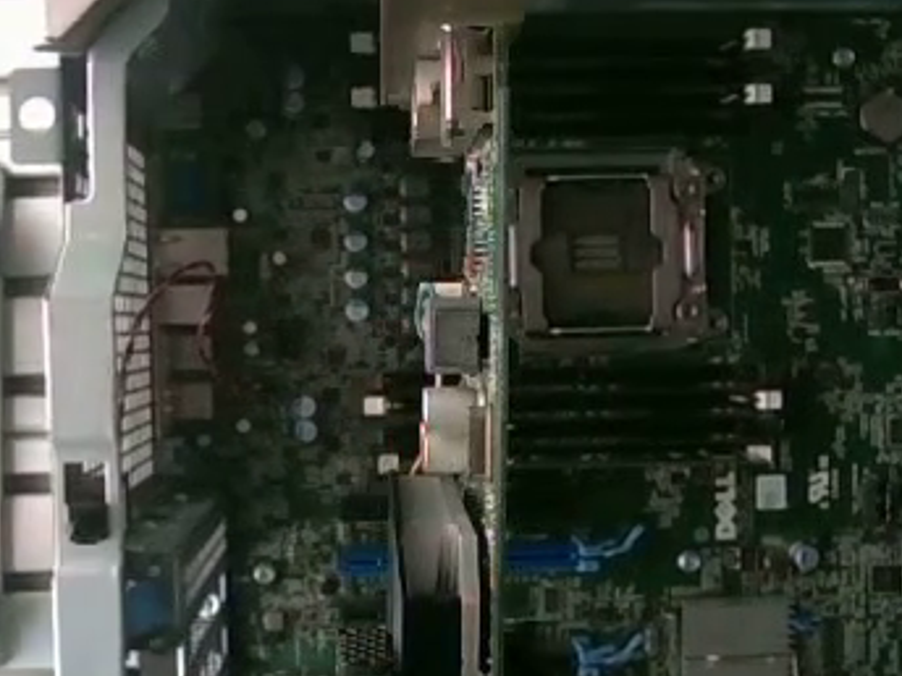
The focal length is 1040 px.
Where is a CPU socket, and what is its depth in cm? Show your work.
Pixel: (612, 229)
Edges: (608, 156), (616, 350)
Size in pixels = √((616 - 608)² + (350 - 156)²) = 194 px
Physical size ≈ 7.4 cm
Distance from the camera = focal length × physical size / size in pixels = 1040 × 7.4 / 194 = 39.7 cm
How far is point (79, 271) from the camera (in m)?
0.252
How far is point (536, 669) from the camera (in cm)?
40.2
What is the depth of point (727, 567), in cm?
40.2
